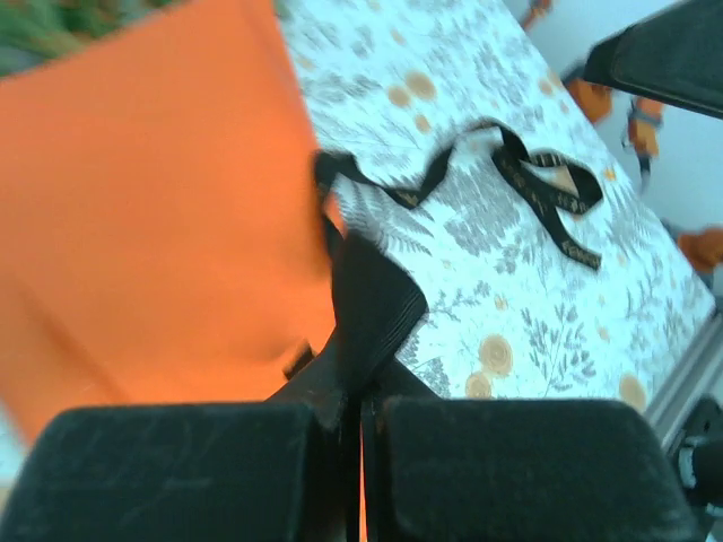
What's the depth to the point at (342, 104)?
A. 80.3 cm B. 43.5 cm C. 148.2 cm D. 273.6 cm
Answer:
B
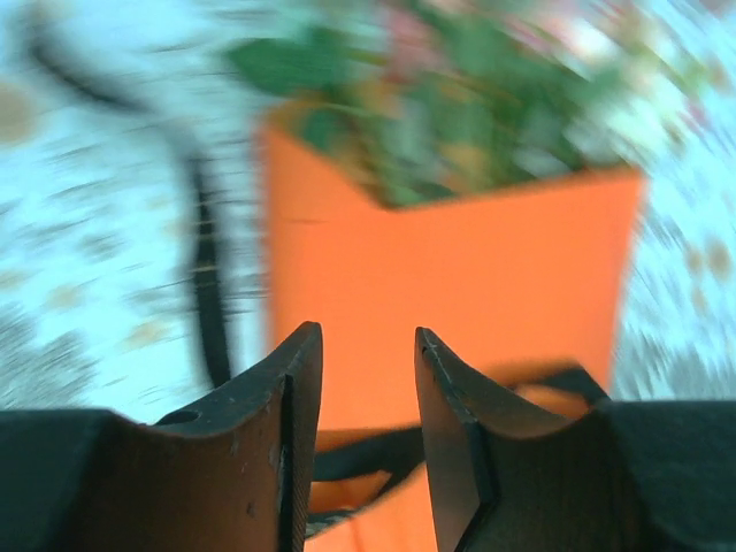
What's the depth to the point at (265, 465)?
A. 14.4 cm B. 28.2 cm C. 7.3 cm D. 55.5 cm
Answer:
C
